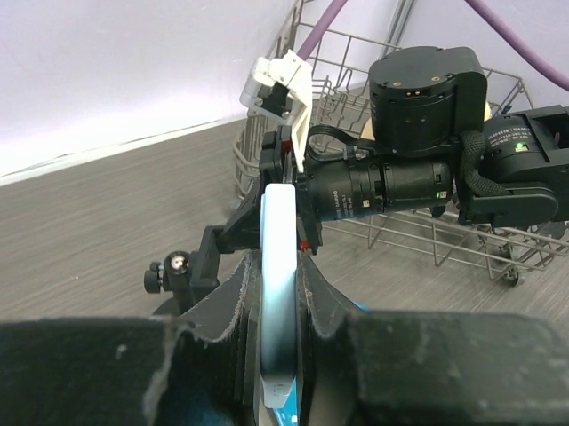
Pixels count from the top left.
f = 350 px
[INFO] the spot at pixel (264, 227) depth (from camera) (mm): 123
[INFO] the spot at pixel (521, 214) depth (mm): 234
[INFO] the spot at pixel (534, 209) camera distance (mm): 229
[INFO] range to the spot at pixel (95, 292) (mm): 470
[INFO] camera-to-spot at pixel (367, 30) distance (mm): 851
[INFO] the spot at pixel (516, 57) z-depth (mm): 707
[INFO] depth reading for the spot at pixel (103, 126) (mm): 639
